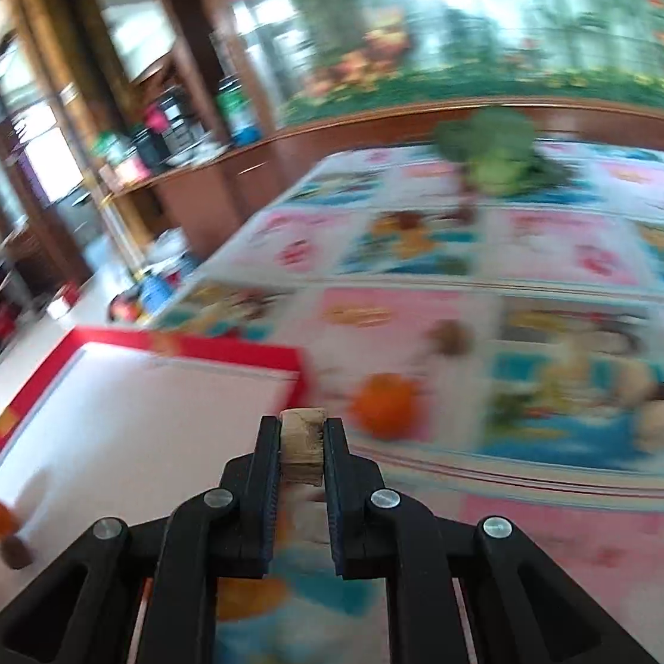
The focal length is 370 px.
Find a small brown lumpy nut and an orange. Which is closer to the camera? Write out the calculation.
Small brown lumpy nut: pixel (449, 336), depth ≈ 22.3 cm
Orange: pixel (386, 406), depth ≈ 17.1 cm
Compare the depths: 17.1 < 22.3
Answer: orange
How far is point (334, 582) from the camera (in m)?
0.134
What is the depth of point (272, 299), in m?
0.321
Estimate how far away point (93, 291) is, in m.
2.812
